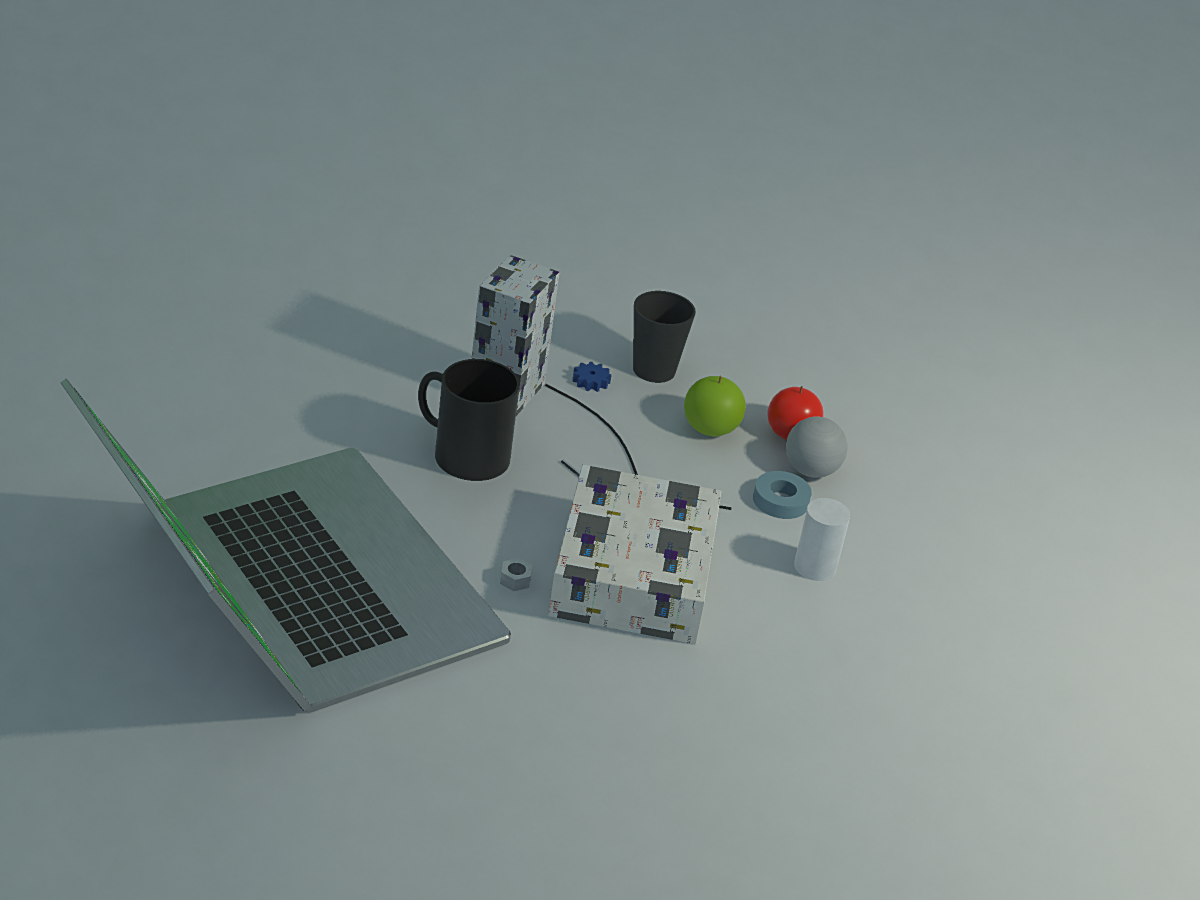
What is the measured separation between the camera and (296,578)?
6.894 feet

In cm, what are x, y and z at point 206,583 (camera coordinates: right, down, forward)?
(-35.8, 12.1, 179.5)

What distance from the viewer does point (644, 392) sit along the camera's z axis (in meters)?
2.48

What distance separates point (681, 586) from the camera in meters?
2.09

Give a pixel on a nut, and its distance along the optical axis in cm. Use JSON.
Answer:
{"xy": [519, 576], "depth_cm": 214.2}

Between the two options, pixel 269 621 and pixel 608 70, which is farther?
pixel 608 70

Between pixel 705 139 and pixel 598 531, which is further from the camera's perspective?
pixel 705 139

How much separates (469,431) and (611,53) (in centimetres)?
118.0

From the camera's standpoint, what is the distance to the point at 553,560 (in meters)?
2.20

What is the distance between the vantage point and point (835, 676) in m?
2.10

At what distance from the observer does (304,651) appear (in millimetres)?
2015

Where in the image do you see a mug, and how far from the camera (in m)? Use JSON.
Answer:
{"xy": [473, 418], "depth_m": 2.239}

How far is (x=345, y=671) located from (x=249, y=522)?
253 millimetres

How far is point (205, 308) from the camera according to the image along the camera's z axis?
250.5 cm

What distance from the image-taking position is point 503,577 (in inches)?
84.50

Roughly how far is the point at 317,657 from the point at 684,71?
1.52m

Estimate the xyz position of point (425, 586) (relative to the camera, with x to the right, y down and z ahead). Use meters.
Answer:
(-0.187, 0.147, 2.118)

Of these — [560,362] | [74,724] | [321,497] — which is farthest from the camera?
[560,362]

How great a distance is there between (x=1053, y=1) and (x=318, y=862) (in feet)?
8.02
